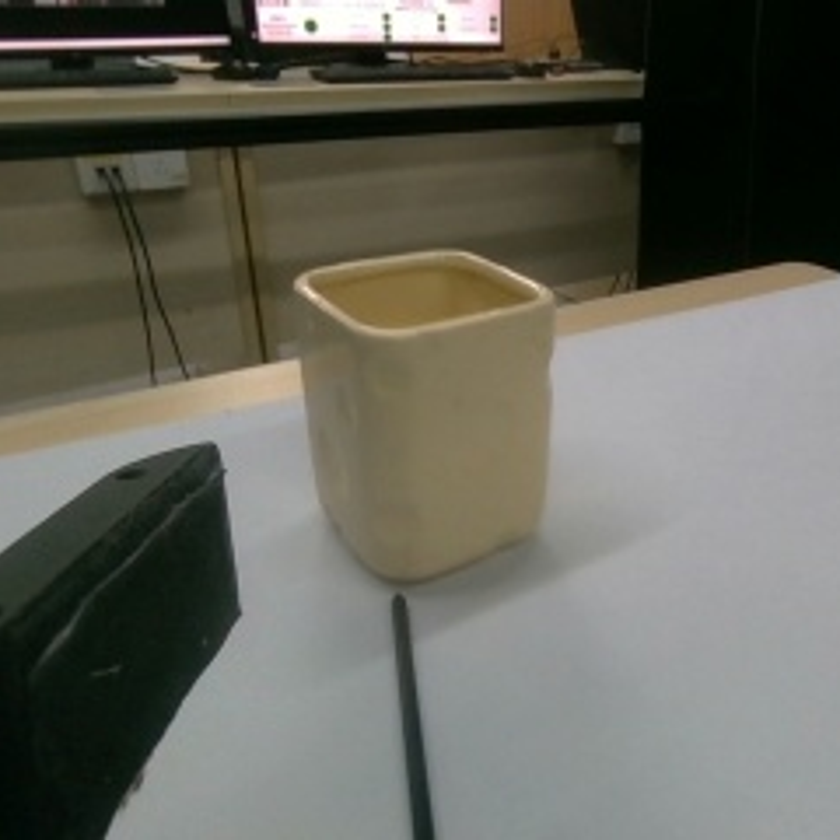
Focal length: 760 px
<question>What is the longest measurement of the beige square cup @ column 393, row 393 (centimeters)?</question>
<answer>Probably 13.4cm.</answer>
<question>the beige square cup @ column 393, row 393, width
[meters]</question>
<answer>Around 0.094m, I'd say.</answer>
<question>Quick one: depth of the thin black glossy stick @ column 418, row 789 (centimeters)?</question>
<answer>About 22.0cm.</answer>
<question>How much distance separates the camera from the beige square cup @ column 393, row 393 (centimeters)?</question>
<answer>Close to 25.3cm.</answer>
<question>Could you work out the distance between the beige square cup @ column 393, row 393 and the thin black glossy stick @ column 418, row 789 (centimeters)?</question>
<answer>That's roughly 12.1cm.</answer>
